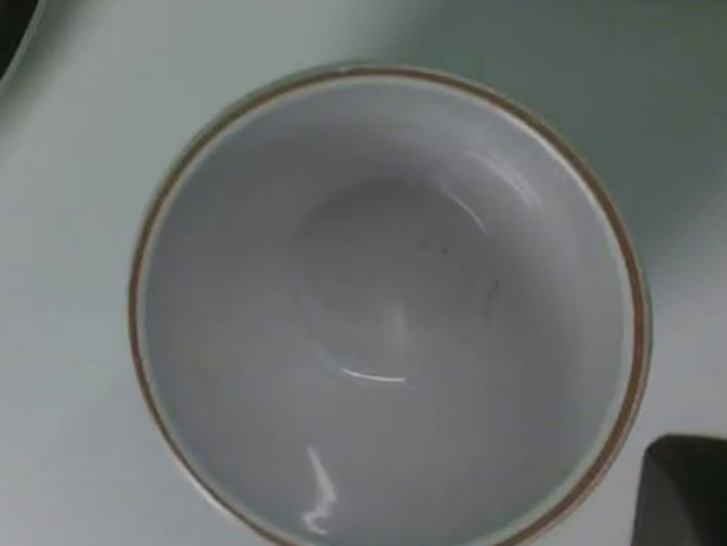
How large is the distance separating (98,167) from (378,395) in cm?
6.9

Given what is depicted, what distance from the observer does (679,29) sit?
28.2cm

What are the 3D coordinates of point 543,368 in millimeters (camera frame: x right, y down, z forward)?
(31, 16, 268)

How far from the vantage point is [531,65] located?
0.284 meters

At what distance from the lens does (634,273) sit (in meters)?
0.214

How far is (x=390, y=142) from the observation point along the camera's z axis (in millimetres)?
256

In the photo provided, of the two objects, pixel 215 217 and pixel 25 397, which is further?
pixel 25 397

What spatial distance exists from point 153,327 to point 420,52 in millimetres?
92

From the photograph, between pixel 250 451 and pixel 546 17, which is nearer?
pixel 250 451

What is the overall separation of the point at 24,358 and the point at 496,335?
92mm

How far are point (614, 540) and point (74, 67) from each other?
13.5 centimetres

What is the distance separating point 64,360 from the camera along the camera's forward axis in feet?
0.960

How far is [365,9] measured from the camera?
28.5 cm

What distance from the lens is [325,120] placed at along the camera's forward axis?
23.0cm

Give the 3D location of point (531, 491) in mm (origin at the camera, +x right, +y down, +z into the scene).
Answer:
(24, 31, 224)

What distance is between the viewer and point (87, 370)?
0.293 meters

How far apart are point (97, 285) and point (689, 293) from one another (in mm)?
111

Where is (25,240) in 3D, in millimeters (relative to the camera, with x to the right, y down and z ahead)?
(-66, -6, 291)

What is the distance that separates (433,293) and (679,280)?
0.146ft

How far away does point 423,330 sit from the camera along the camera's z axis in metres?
0.283
